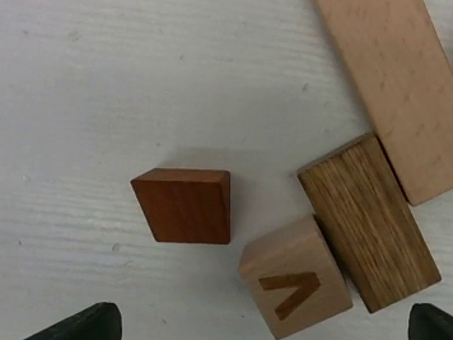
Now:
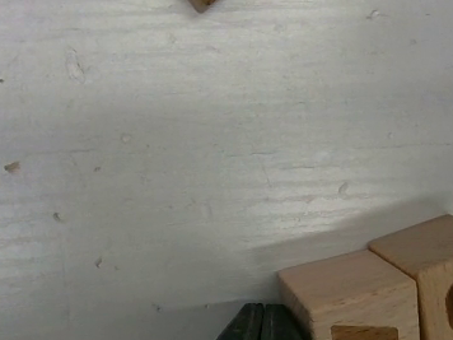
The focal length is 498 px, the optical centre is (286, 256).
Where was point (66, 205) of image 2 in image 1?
out of view
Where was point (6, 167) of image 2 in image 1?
out of view
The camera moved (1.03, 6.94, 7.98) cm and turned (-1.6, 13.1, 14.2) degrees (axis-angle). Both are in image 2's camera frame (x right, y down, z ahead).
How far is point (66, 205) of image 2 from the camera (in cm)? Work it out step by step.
In image 1: out of view, so can't triangulate
Depth by eye: about 12.7 cm
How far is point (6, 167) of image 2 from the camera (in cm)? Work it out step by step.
In image 1: out of view, so can't triangulate
Depth by eye: about 12.0 cm
